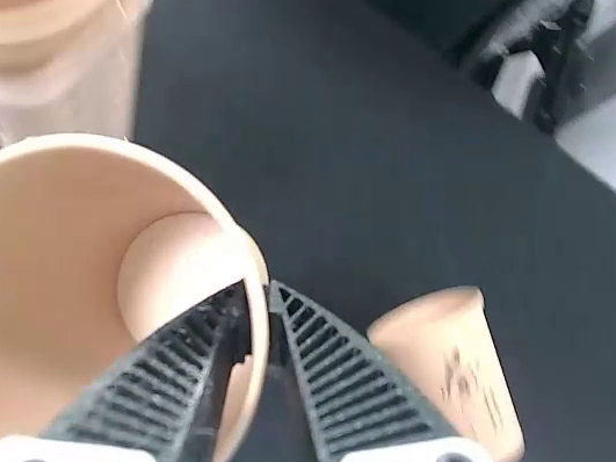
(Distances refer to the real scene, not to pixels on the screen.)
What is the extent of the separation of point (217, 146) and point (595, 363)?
326mm

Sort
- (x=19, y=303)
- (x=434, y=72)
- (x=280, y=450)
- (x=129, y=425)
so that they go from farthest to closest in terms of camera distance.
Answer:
(x=434, y=72)
(x=280, y=450)
(x=19, y=303)
(x=129, y=425)

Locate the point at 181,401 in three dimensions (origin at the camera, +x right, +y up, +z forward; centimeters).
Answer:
(-2.2, -3.0, 9.2)

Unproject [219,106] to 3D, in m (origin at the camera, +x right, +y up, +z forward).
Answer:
(-0.060, 0.085, 0.355)

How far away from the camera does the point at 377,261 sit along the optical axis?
1.227 feet

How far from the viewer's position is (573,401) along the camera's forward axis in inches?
15.69

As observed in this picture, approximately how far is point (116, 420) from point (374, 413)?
4.3 centimetres

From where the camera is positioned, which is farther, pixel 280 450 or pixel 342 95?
pixel 342 95

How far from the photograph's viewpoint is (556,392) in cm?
39.6

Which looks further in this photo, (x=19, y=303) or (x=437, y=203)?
(x=437, y=203)

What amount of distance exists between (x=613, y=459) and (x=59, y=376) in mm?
399

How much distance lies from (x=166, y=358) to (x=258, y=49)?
315 mm

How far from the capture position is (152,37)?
35.0cm

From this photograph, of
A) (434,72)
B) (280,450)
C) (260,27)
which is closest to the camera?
(280,450)

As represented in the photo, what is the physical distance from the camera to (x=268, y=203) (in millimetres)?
355

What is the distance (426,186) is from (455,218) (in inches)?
1.32

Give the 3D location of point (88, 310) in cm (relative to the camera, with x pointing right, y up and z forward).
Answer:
(-7.5, -2.7, 17.8)

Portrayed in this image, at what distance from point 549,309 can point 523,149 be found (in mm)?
130

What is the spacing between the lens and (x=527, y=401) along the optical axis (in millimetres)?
386

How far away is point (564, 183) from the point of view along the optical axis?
44.5 centimetres

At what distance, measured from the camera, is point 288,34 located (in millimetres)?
387

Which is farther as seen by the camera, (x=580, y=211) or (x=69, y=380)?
(x=580, y=211)

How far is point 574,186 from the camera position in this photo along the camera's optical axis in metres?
0.448
